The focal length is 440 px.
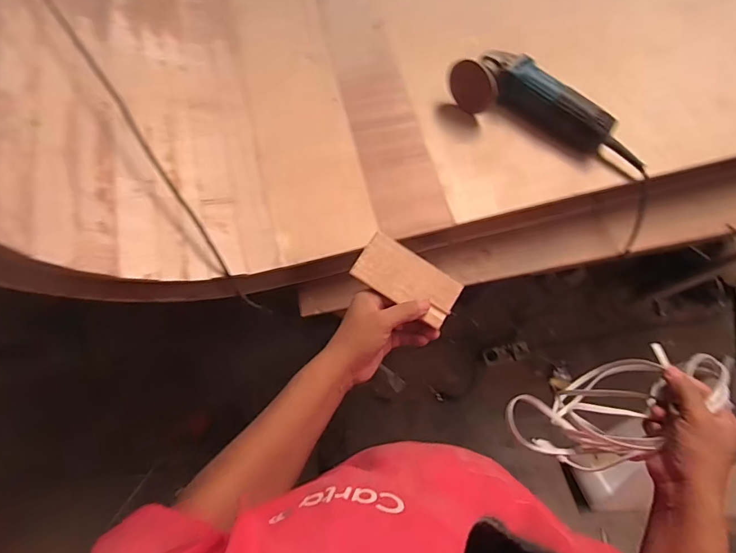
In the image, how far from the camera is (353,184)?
71.6 cm

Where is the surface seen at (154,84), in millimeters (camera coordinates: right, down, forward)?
(-371, -335, 774)

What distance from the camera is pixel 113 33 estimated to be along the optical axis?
0.776 m

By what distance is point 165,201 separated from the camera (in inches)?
27.08

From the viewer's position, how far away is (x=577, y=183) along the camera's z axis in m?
0.687

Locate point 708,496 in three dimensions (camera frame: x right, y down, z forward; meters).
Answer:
(0.329, 0.212, 0.413)

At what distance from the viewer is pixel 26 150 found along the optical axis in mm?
548

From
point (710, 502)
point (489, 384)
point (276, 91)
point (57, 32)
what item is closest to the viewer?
point (710, 502)

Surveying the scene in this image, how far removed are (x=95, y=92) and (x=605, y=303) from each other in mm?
1527

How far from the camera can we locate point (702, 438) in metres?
0.423

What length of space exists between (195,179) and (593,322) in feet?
4.397

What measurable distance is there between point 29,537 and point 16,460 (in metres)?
0.292

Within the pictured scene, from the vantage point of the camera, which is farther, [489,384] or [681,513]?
[489,384]

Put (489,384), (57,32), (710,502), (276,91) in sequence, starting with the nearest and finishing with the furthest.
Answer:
(710,502) → (57,32) → (276,91) → (489,384)

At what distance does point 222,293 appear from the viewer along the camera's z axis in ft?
2.303

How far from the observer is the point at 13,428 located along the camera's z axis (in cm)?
170.4

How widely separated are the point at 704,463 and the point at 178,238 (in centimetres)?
70.8

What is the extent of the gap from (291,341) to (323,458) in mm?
407

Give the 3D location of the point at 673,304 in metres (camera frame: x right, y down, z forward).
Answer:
(1.059, 0.098, 1.477)

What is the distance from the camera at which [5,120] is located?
54.3cm

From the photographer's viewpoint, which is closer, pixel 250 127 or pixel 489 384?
pixel 250 127

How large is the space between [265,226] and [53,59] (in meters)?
0.376

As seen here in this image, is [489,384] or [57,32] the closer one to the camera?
[57,32]
